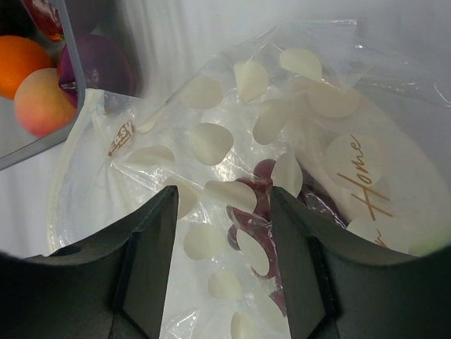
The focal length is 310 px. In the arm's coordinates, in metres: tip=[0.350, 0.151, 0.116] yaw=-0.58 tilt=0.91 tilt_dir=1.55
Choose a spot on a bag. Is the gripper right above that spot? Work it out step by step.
Bag: pixel (312, 110)
Going straight down, the gripper lands at: (249, 183)
Error right in the image ~ 0.026 m
Error up in the image ~ 0.039 m
Image right, in the arm's axes = (cos(yaw), sin(yaw)) = (cos(-0.58), sin(-0.58)) = (0.836, -0.548)
Image up, in the arm's axes = (-sin(yaw), cos(yaw)) = (0.548, 0.836)
Move = error right * image right + error up * image up = 0.026 * (0.836, -0.548) + 0.039 * (0.548, 0.836) = (0.043, 0.018) m
New position = tip + move = (0.350, 0.151) + (0.043, 0.018) = (0.393, 0.169) m
Distance to move = sqrt(0.043**2 + 0.018**2) = 0.047 m
Lined up (within 0.02 m)? 0.047 >= 0.02, so no
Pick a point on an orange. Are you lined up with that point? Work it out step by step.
Orange: pixel (9, 58)
Going straight down, the gripper lands at: (249, 183)
Error right in the image ~ -0.306 m
Error up in the image ~ 0.098 m
Image right, in the arm's axes = (cos(yaw), sin(yaw)) = (cos(-0.58), sin(-0.58)) = (0.836, -0.548)
Image up, in the arm's axes = (-sin(yaw), cos(yaw)) = (0.548, 0.836)
Move = error right * image right + error up * image up = -0.306 * (0.836, -0.548) + 0.098 * (0.548, 0.836) = (-0.202, 0.250) m
New position = tip + move = (0.350, 0.151) + (-0.202, 0.250) = (0.148, 0.401) m
Distance to move = sqrt((-0.202)**2 + 0.250**2) = 0.321 m
Lined up (within 0.02 m)? 0.321 >= 0.02, so no
